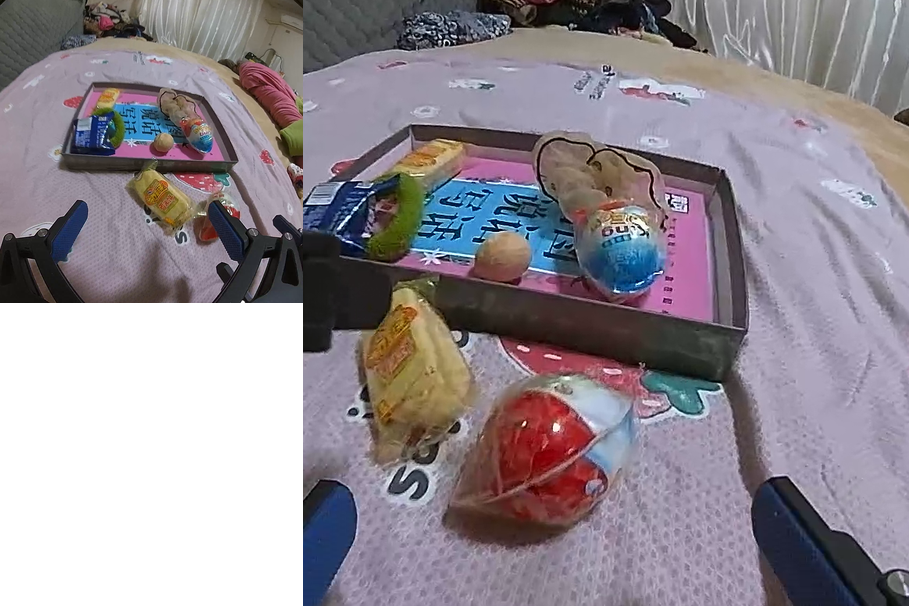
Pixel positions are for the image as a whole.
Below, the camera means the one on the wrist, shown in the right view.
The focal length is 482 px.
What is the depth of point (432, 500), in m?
0.18
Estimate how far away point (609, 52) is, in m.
1.06
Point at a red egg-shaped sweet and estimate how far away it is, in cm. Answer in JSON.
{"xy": [554, 450], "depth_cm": 14.5}
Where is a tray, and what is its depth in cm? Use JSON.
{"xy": [600, 330], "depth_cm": 24.7}
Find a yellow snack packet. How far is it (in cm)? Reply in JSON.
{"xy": [413, 368], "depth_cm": 19.0}
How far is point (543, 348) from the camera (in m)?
0.26
